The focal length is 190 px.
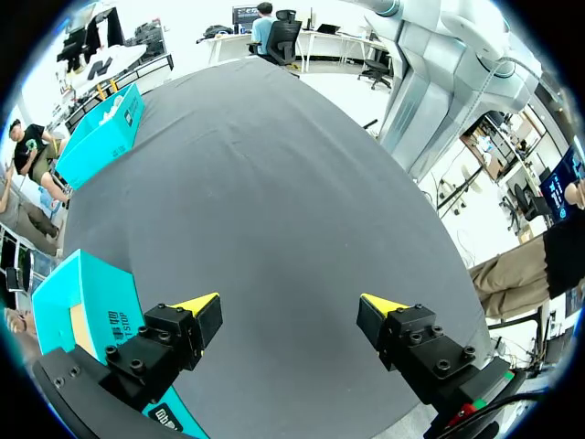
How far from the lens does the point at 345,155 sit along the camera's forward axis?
422mm

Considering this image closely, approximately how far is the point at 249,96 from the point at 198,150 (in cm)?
29.2

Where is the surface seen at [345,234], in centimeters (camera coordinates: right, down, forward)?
(9.7, 1.8, 33.3)

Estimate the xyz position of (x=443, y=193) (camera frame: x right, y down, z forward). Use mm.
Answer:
(1466, -295, 1411)

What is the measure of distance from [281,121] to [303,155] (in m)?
0.149

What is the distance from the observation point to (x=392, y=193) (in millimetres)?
384

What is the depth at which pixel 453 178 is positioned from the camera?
5.032 feet

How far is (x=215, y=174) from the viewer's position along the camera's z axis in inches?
14.74

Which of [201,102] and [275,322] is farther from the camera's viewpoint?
[201,102]

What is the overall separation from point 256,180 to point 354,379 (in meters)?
0.404

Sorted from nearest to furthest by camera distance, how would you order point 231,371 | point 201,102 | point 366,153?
point 231,371
point 366,153
point 201,102

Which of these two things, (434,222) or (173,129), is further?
(173,129)

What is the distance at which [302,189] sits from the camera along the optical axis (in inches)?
14.54

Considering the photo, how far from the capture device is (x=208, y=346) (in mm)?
234

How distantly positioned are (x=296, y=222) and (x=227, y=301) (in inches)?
6.93

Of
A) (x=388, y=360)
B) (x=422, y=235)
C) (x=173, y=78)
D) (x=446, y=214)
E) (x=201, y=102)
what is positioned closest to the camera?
(x=388, y=360)

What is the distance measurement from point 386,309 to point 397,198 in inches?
14.37

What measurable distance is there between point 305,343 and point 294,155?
0.369 m

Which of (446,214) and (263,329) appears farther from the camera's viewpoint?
(446,214)

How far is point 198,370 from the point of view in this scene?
212 mm

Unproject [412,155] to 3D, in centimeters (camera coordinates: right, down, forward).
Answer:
(52.0, -29.2, 67.0)

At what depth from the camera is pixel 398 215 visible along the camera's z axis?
1.184ft

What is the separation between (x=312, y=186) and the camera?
14.77 inches
